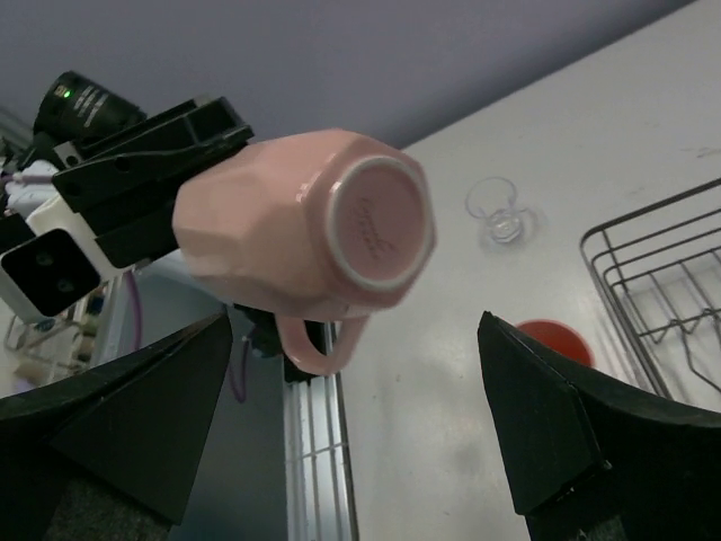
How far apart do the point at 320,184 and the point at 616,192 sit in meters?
0.528

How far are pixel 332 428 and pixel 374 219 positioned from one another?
0.492 metres

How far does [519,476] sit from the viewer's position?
4.20 inches

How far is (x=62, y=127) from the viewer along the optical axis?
29.4 cm

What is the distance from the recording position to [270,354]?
0.669 metres

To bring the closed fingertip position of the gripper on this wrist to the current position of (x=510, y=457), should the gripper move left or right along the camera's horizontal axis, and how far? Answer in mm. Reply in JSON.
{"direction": "right", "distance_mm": 42}

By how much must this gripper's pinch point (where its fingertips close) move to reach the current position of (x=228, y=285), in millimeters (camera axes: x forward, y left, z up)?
(38, 55, 11)

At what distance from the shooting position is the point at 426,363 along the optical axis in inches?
22.34

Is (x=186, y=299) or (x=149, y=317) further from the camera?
(x=186, y=299)

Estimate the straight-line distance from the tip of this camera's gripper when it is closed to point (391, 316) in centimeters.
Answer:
48.1

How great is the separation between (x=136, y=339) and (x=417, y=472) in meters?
0.452

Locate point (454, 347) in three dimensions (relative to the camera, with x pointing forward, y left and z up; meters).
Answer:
(0.559, -0.107, -0.100)

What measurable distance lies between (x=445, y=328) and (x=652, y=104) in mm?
406

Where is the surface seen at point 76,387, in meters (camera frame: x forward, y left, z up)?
(0.083, 0.056, -0.023)

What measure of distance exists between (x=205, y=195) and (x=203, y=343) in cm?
8.1

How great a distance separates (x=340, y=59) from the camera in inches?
26.09

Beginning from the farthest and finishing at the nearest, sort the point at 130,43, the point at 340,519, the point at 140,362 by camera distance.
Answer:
the point at 130,43, the point at 340,519, the point at 140,362

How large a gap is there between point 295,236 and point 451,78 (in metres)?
0.662

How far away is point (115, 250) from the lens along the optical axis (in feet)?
0.798

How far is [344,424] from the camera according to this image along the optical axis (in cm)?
58.4

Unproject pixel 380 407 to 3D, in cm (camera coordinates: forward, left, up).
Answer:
(57.0, -1.4, -17.9)

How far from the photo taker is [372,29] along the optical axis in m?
0.634

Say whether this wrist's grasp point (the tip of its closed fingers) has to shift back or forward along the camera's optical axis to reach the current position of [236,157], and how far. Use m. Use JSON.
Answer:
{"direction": "forward", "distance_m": 0.040}

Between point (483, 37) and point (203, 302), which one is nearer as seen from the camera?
point (483, 37)

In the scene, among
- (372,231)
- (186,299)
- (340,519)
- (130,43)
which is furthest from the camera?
(186,299)

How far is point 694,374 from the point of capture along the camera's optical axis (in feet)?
1.399

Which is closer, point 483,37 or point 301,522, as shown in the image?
point 301,522
